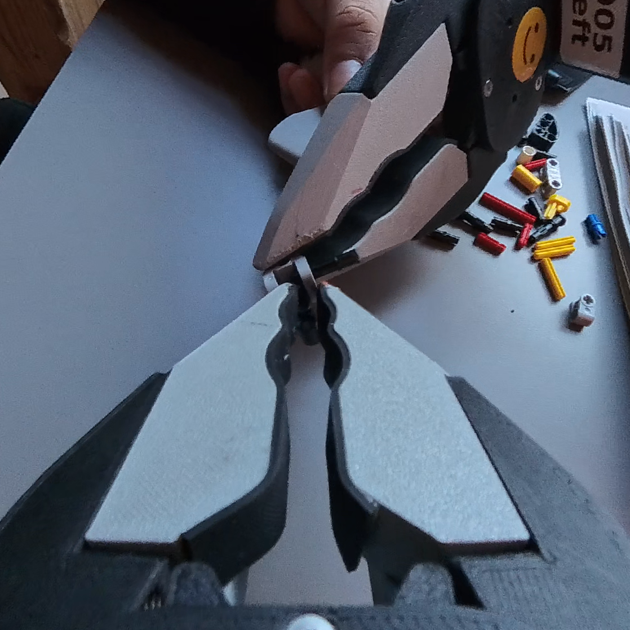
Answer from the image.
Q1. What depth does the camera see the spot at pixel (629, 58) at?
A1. Around 174 millimeters.

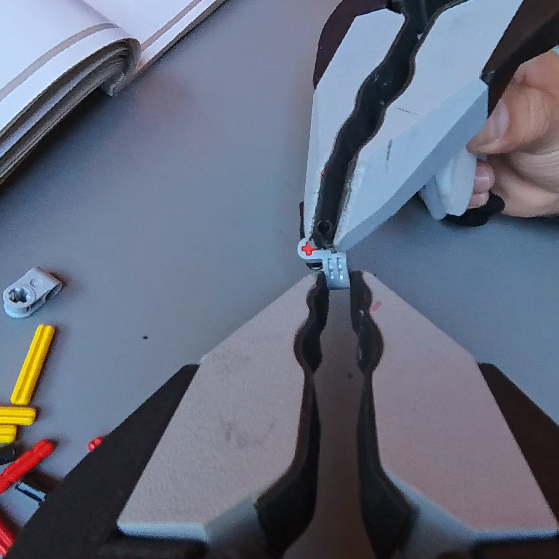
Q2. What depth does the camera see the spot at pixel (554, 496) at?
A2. Around 60 millimeters.

